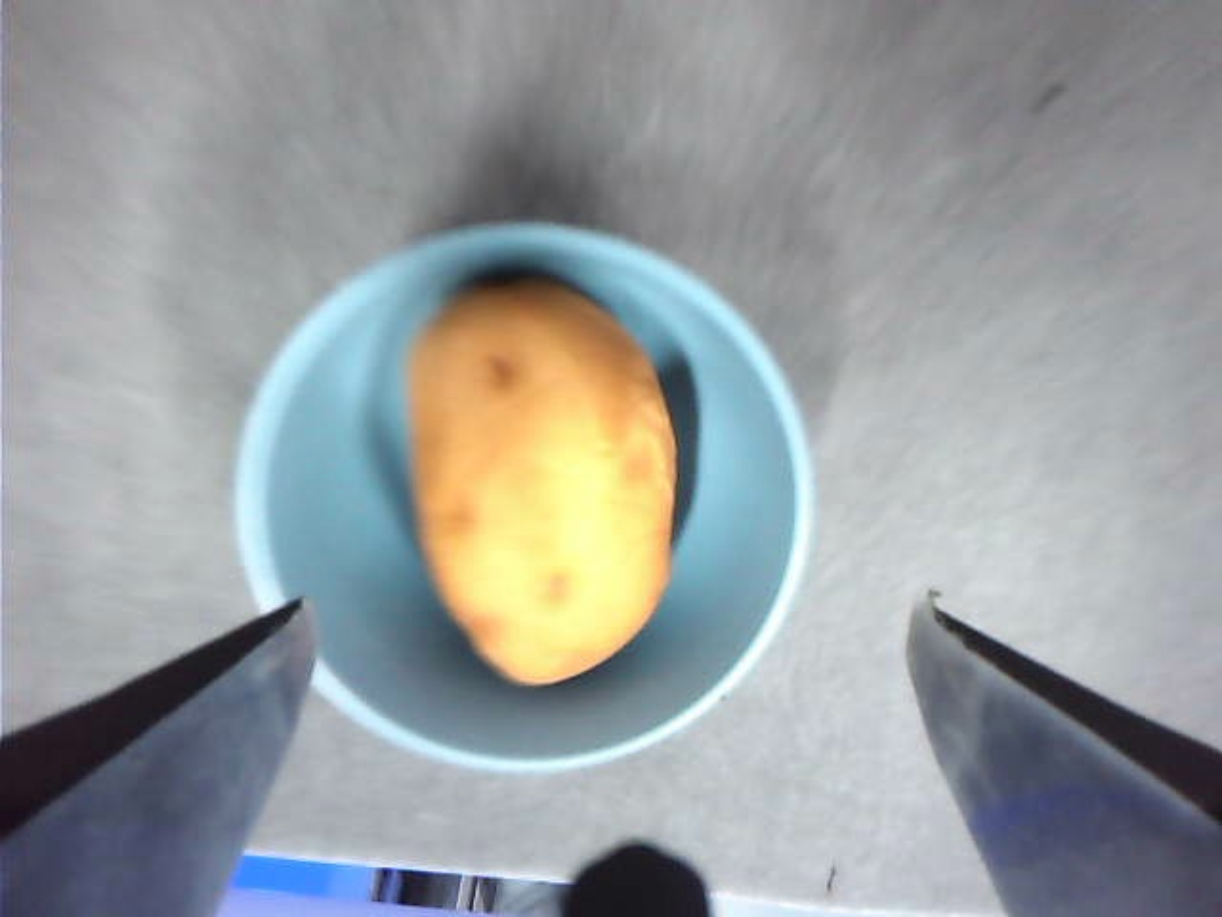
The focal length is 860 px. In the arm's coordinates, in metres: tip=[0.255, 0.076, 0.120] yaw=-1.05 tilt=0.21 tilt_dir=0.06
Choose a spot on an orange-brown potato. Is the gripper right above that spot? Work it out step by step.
Orange-brown potato: at (543, 480)
Spot straight below the gripper: (601, 531)
Gap right in the picture: about -0.013 m
Gap up in the picture: about 0.012 m
Picture right, in the arm's axes = (cos(yaw), sin(yaw)) = (cos(-1.05), sin(-1.05)) = (0.498, -0.867)
Picture up, in the arm's axes = (-sin(yaw), cos(yaw)) = (0.867, 0.498)
Move = gap right * picture right + gap up * picture up = -0.013 * (0.498, -0.867) + 0.012 * (0.867, 0.498) = (0.004, 0.017) m
Goal = tip + move = (0.255, 0.076) + (0.004, 0.017) = (0.259, 0.093) m
Distance to move = sqrt(0.004^2 + 0.017^2) = 0.017 m
Lined up (within 0.02 m)? 0.017 < 0.02, so yes
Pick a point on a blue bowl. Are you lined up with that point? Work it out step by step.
Blue bowl: at (745, 572)
Spot straight below the gripper: (601, 531)
Gap right in the picture: about 0.036 m
Gap up in the picture: about -0.015 m
Picture right, in the arm's axes = (cos(yaw), sin(yaw)) = (cos(-1.05), sin(-1.05)) = (0.498, -0.867)
Picture up, in the arm's axes = (-sin(yaw), cos(yaw)) = (0.867, 0.498)
Move = gap right * picture right + gap up * picture up = 0.036 * (0.498, -0.867) + (-0.015) * (0.867, 0.498) = (0.005, -0.039) m
Goal = tip + move = (0.255, 0.076) + (0.005, -0.039) = (0.260, 0.037) m
Distance to move = sqrt(0.005^2 + (-0.039)^2) = 0.039 m
Lined up (within 0.02 m)? 0.039 >= 0.02, so no
